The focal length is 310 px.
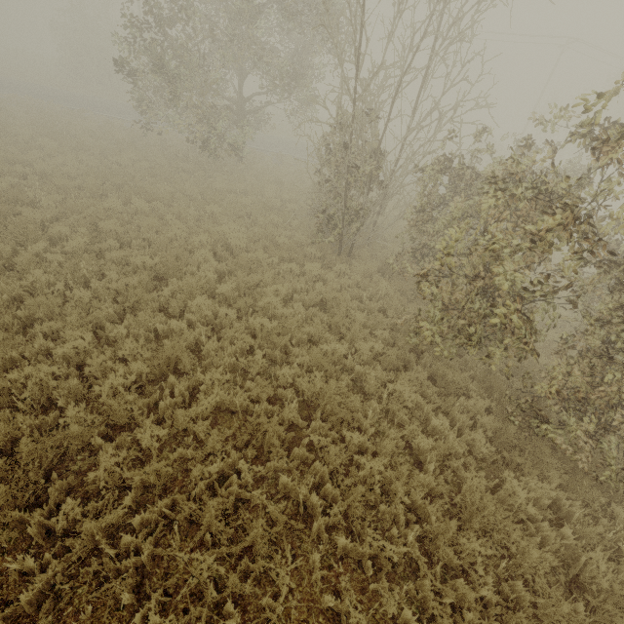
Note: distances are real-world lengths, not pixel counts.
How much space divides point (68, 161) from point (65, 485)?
14642 mm

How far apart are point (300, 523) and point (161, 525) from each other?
1.82 meters

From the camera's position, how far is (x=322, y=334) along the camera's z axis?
7176 millimetres

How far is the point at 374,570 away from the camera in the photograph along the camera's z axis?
4109 millimetres

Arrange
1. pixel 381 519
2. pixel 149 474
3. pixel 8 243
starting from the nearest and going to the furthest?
pixel 149 474 < pixel 381 519 < pixel 8 243

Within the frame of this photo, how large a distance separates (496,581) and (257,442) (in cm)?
386

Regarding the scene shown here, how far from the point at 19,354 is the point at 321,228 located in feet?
27.3

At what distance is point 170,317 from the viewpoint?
287 inches

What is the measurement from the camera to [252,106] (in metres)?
20.2

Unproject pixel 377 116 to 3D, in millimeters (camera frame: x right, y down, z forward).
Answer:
(1884, -5595, 8930)

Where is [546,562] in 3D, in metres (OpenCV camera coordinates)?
(3.21, 3.43, 4.27)

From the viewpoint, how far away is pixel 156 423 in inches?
203

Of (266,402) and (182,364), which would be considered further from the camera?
(182,364)

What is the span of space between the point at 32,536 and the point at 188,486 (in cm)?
172

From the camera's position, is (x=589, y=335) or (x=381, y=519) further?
(x=589, y=335)

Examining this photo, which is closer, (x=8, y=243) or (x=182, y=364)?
(x=182, y=364)

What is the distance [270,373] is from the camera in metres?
6.47

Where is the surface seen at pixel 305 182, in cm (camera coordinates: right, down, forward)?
(-38, -775, 1872)

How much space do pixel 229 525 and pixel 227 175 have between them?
587 inches

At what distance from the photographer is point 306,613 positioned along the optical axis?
3.66 meters

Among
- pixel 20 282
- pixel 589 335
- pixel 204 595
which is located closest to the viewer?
pixel 204 595

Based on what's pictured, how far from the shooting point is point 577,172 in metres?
12.1

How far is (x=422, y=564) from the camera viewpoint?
407cm
